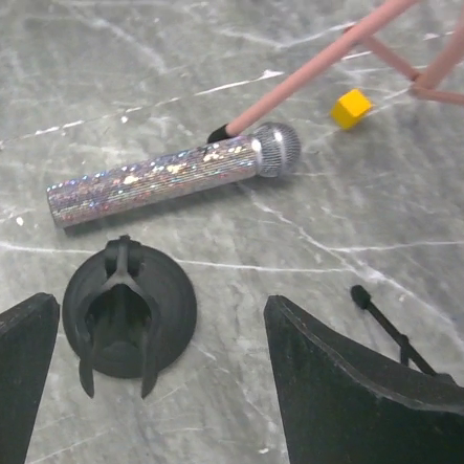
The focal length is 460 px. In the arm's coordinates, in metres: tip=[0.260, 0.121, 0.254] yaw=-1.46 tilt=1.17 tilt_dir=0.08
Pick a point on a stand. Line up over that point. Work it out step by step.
Stand: at (177, 299)
Where the gripper would land: (156, 330)
Offset right in the image: about 0.020 m
Offset up in the image: about 0.048 m
Image right, in the arm's axes = (cos(yaw), sin(yaw)) = (cos(-1.46), sin(-1.46)) = (0.111, -0.994)
Image up, in the arm's axes = (-sin(yaw), cos(yaw)) = (0.994, 0.111)
Move = offset right * image right + offset up * image up = 0.020 * (0.111, -0.994) + 0.048 * (0.994, 0.111) = (0.050, -0.015) m
Target = tip + move = (0.260, 0.121) + (0.050, -0.015) = (0.310, 0.106) m
Length of the move = sqrt(0.050^2 + (-0.015)^2) = 0.052 m
Lined up to begin with (within 0.02 m)? 0.052 >= 0.02, so no
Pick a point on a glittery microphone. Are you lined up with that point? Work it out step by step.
Glittery microphone: at (152, 181)
Where the gripper would land: (156, 330)
Offset right in the image: about -0.003 m
Offset up in the image: about 0.146 m
Image right, in the arm's axes = (cos(yaw), sin(yaw)) = (cos(-1.46), sin(-1.46)) = (0.111, -0.994)
Image up, in the arm's axes = (-sin(yaw), cos(yaw)) = (0.994, 0.111)
Move = offset right * image right + offset up * image up = -0.003 * (0.111, -0.994) + 0.146 * (0.994, 0.111) = (0.145, 0.019) m
Target = tip + move = (0.260, 0.121) + (0.145, 0.019) = (0.405, 0.140) m
Length of the move = sqrt(0.145^2 + 0.019^2) = 0.146 m
Lined up (within 0.02 m)? 0.146 >= 0.02, so no
